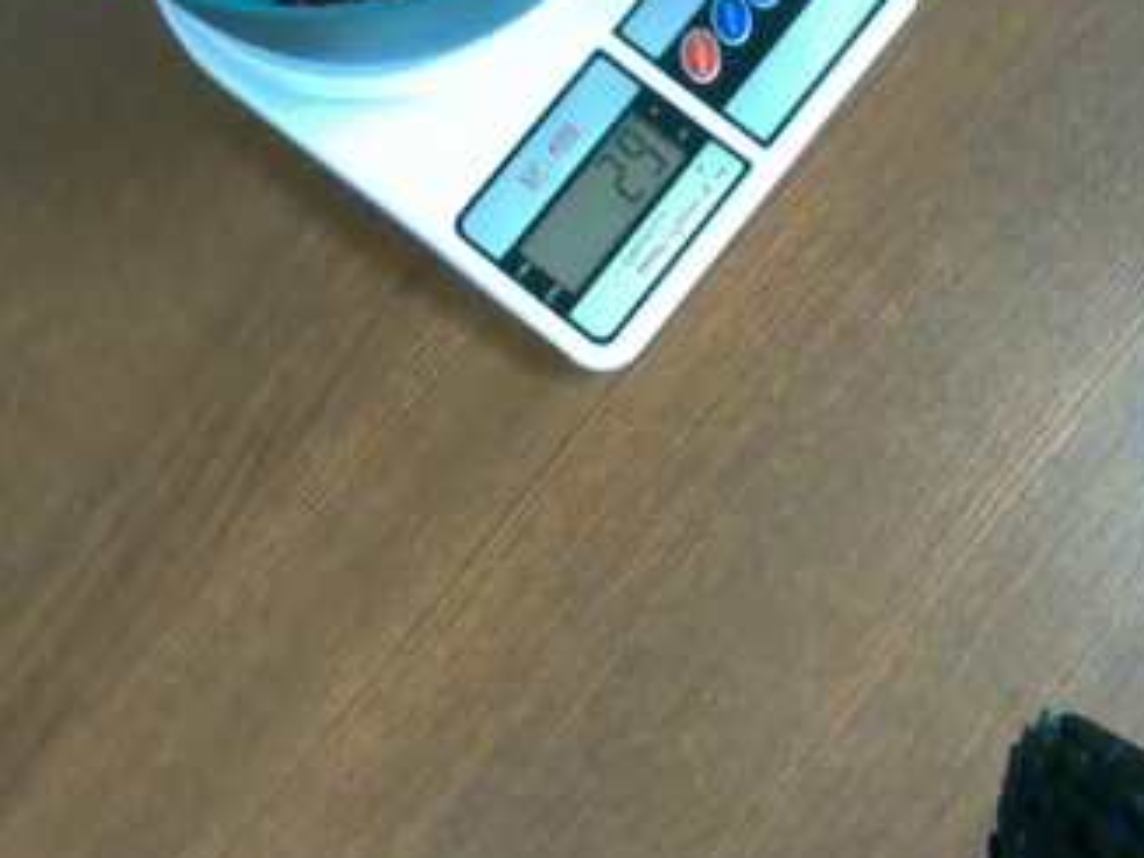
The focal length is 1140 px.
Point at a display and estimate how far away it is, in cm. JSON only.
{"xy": [638, 162], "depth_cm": 32.2}
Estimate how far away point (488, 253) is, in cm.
32.0
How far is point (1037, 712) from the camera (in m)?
0.296
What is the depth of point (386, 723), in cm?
31.6
